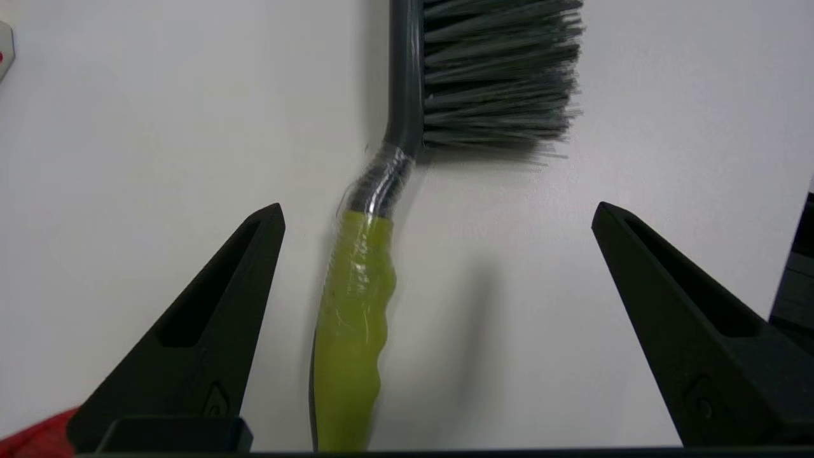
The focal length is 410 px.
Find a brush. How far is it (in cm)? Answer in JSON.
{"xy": [484, 53], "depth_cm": 16.7}
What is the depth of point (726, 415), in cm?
7.0
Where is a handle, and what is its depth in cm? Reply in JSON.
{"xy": [360, 282], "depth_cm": 15.6}
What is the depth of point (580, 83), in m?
0.189
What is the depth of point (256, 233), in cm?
10.4
